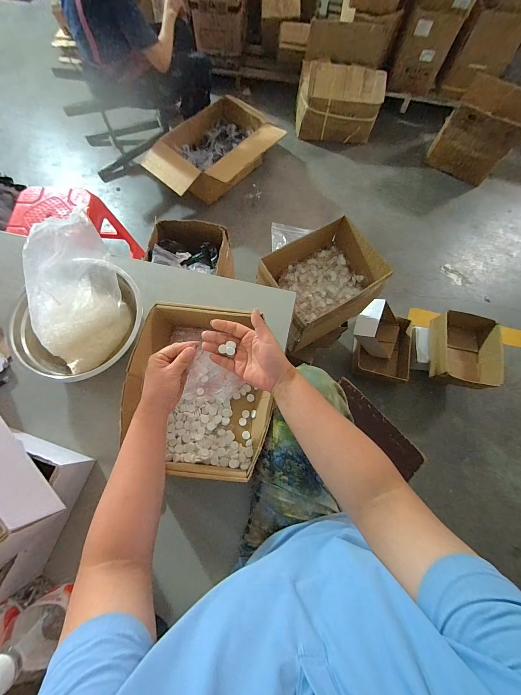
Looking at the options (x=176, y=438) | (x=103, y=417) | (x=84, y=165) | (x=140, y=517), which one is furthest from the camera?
(x=84, y=165)

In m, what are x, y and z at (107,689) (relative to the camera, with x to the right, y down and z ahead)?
(-0.117, 0.261, 0.208)

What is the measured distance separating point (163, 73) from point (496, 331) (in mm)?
2294

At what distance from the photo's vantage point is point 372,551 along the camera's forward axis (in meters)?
0.312

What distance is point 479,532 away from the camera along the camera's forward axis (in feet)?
4.278

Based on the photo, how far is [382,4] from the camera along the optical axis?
173.9 cm

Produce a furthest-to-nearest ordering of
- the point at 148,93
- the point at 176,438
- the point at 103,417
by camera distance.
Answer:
1. the point at 148,93
2. the point at 103,417
3. the point at 176,438

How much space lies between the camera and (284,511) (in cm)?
44.2

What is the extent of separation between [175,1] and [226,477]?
2327 mm

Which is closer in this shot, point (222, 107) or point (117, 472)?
point (117, 472)

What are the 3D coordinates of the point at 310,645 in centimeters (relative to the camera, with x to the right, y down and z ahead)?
(4.2, 24.9, 22.7)

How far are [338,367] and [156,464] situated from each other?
1.226 metres

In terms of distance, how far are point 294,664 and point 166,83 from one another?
2.381 m

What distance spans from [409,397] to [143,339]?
147.2 centimetres

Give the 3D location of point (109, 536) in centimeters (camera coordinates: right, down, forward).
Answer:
(-18.4, 22.9, 33.1)

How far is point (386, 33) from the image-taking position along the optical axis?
1.812 meters

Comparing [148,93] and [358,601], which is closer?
[358,601]

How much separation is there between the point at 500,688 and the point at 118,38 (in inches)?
93.46

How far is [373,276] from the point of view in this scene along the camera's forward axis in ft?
2.724

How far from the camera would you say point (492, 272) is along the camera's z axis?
1742 millimetres

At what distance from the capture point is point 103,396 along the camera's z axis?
56.3cm

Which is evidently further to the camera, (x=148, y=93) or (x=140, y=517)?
(x=148, y=93)

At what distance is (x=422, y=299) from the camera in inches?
66.75
